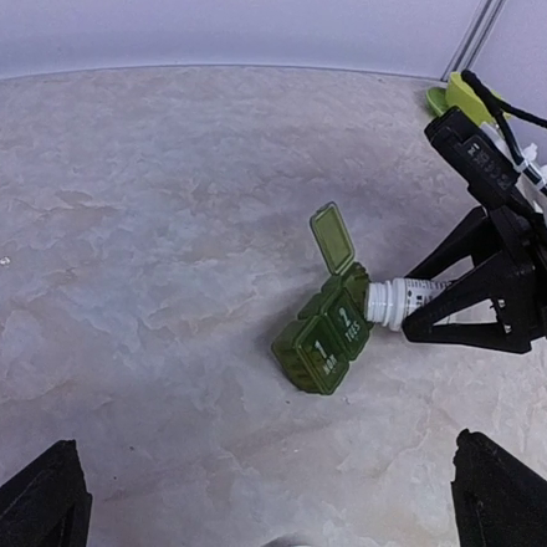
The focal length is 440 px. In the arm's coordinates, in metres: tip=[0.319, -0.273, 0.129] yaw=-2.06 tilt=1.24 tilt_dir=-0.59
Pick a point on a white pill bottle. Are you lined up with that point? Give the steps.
White pill bottle: pixel (402, 302)
Going straight down, the gripper lands at: (198, 529)
Offset right in the image: about 0.109 m
Offset up in the image: about 0.126 m
Image right, in the arm's axes = (cos(yaw), sin(yaw)) = (cos(-2.06), sin(-2.06)) = (-0.470, -0.883)
Image up, in the arm's axes = (-sin(yaw), cos(yaw)) = (0.883, -0.470)
Move = offset right * image right + offset up * image up = 0.109 * (-0.470, -0.883) + 0.126 * (0.883, -0.470) = (0.060, -0.155) m
Goal = tip + move = (0.319, -0.273) + (0.060, -0.155) = (0.379, -0.428) m
Length of the move = sqrt(0.060^2 + (-0.155)^2) = 0.166 m
Lined up (within 0.02 m)? 0.166 >= 0.02, so no
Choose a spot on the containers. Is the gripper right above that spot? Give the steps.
Containers: pixel (327, 336)
Going straight down, the gripper lands at: (198, 529)
Offset right in the image: about 0.060 m
Offset up in the image: about 0.101 m
Image right, in the arm's axes = (cos(yaw), sin(yaw)) = (cos(-2.06), sin(-2.06)) = (-0.470, -0.883)
Image up, in the arm's axes = (-sin(yaw), cos(yaw)) = (0.883, -0.470)
Move = offset right * image right + offset up * image up = 0.060 * (-0.470, -0.883) + 0.101 * (0.883, -0.470) = (0.061, -0.100) m
Goal = tip + move = (0.319, -0.273) + (0.061, -0.100) = (0.380, -0.373) m
Length of the move = sqrt(0.061^2 + (-0.100)^2) = 0.117 m
Lined up (within 0.02 m)? 0.117 >= 0.02, so no
